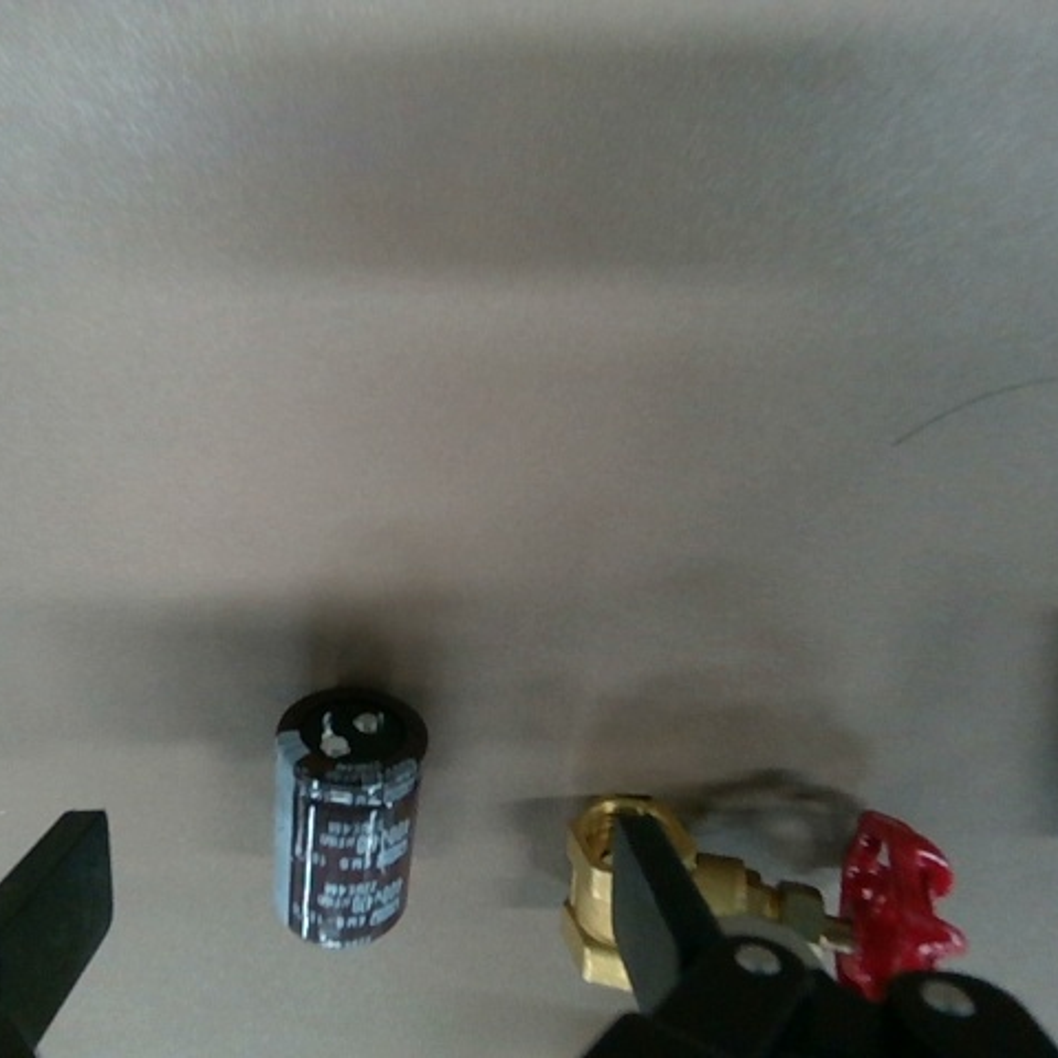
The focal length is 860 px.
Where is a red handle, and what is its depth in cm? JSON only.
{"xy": [895, 900], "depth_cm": 16.0}
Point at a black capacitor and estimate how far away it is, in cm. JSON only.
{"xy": [351, 818], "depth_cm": 16.3}
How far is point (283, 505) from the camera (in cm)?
16.7
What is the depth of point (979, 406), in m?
0.15
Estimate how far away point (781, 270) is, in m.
0.15
